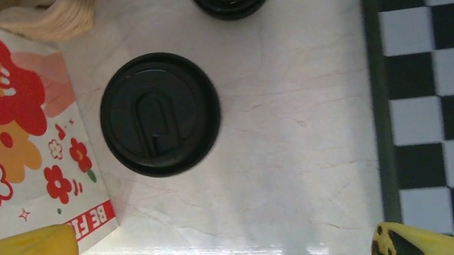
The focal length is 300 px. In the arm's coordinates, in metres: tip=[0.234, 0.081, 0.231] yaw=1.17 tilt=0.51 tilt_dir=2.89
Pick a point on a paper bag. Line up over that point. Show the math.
Paper bag: pixel (25, 133)
Going straight down, the gripper lands at: (240, 169)
Error right in the image: about -0.169 m
Error up in the image: about 0.038 m
Image right, in the arm's axes = (cos(yaw), sin(yaw)) = (cos(1.17), sin(1.17)) = (0.390, 0.921)
Image up, in the arm's axes = (-sin(yaw), cos(yaw)) = (-0.921, 0.390)
Move = error right * image right + error up * image up = -0.169 * (0.390, 0.921) + 0.038 * (-0.921, 0.390) = (-0.101, -0.141) m
New position = tip + move = (0.234, 0.081) + (-0.101, -0.141) = (0.133, -0.060) m
Distance to move = sqrt((-0.101)^2 + (-0.141)^2) = 0.173 m
Already lined up (within 0.02 m)? 0.173 >= 0.02, so no
